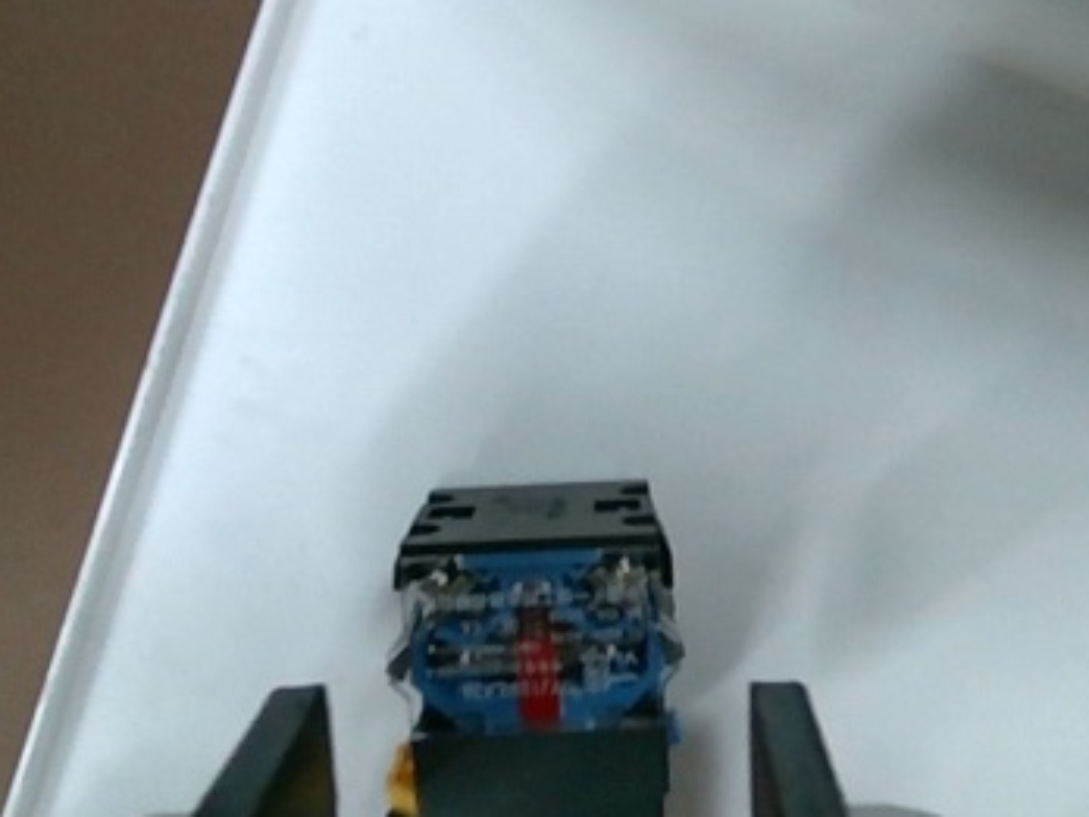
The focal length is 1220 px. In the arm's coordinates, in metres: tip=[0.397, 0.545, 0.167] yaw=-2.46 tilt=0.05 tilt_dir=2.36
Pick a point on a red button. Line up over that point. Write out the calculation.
Red button: at (536, 712)
Spot straight below the gripper: (537, 740)
Error right in the picture ≈ 0.001 m
Error up in the picture ≈ 0.012 m
Picture right, in the arm's axes = (cos(yaw), sin(yaw)) = (cos(-2.46), sin(-2.46)) = (-0.777, -0.630)
Picture up, in the arm's axes = (-sin(yaw), cos(yaw)) = (0.630, -0.777)
Move = error right × picture right + error up × picture up = 0.001 × (-0.777, -0.630) + 0.012 × (0.630, -0.777) = (0.007, -0.010) m
New position = tip + move = (0.397, 0.545) + (0.007, -0.010) = (0.404, 0.535) m
Length of the move = √(0.007² + (-0.010)²) = 0.012 m
Lined up to begin with (within 0.02 m)? 0.012 < 0.02, so yes
